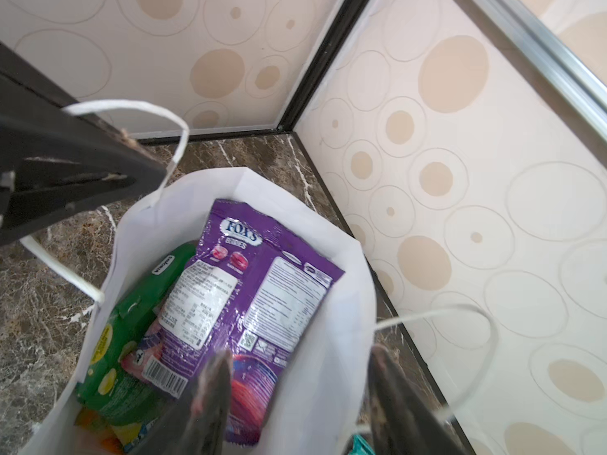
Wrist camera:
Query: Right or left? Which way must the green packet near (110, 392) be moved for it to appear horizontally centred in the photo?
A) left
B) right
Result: B
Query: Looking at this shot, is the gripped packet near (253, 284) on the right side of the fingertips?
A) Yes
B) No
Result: B
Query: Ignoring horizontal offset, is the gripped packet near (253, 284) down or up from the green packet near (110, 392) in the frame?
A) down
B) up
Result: B
